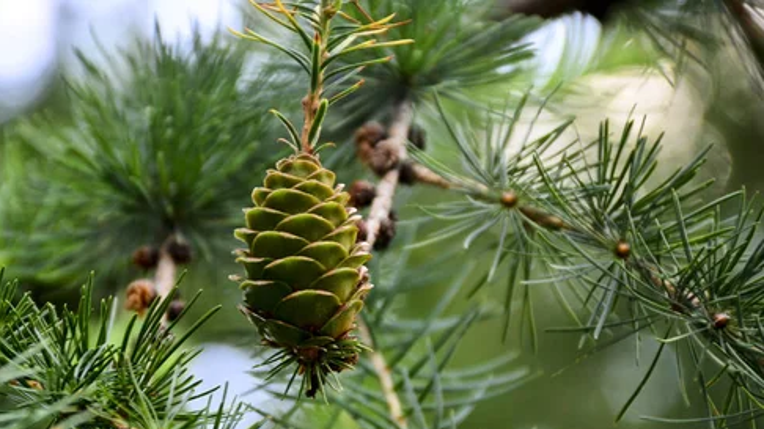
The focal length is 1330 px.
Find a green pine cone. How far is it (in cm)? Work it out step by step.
Position in the image: (304, 267)
Endpoints: (291, 157), (316, 390)
Size in pixels = sqrt((316 - 291)**2 + (390 - 157)**2) = 234 px
True size ~ 3.4 cm
Depth = focal length * true size / size in pixels = 1330 * 3.4 / 234 = 19.3 cm
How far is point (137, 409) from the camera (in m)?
0.188
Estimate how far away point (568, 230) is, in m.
0.228
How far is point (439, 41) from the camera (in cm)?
26.1
